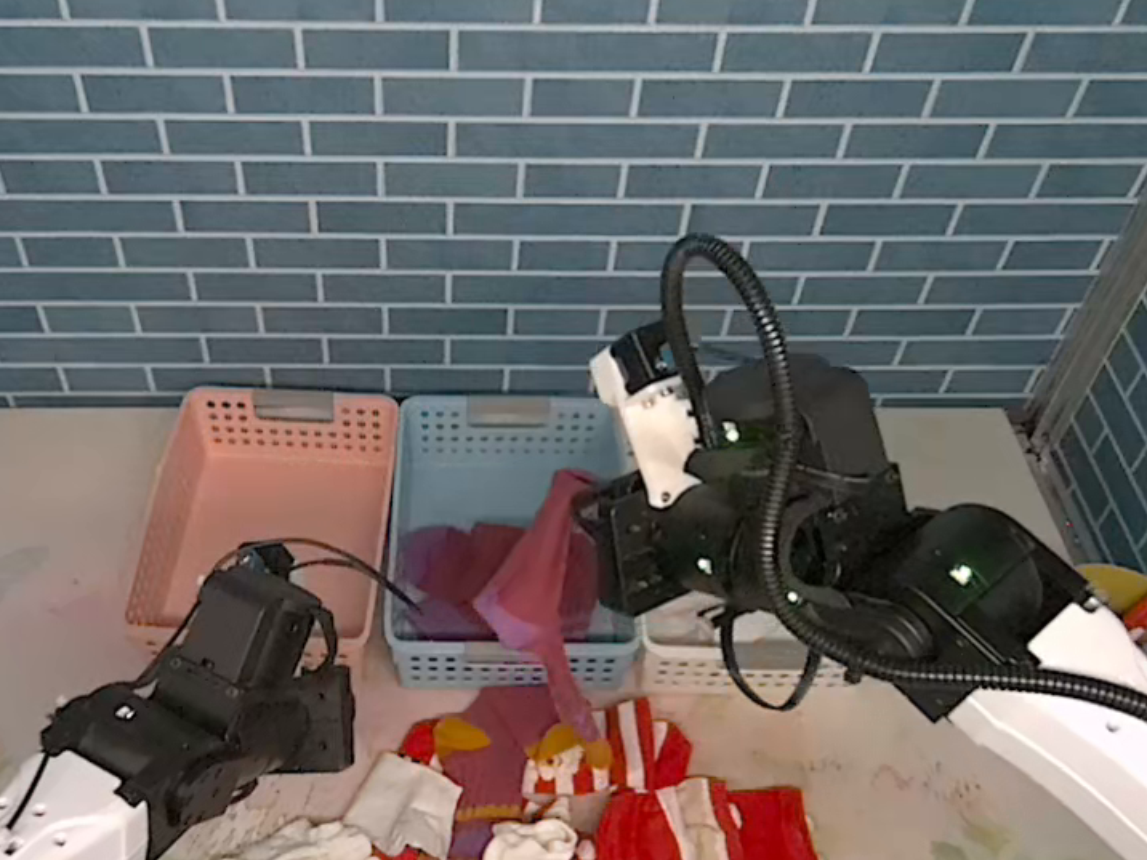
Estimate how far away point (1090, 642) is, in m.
0.474
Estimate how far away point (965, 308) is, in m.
1.170
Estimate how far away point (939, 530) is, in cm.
52.0
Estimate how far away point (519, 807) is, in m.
0.936
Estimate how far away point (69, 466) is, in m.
1.200
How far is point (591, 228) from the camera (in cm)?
108.3
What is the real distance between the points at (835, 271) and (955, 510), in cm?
66.5
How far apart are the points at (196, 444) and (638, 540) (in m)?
0.664
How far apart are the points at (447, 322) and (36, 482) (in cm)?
44.3
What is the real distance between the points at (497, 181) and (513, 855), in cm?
57.9
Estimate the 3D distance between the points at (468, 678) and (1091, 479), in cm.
69.4
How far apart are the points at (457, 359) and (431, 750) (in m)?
0.429
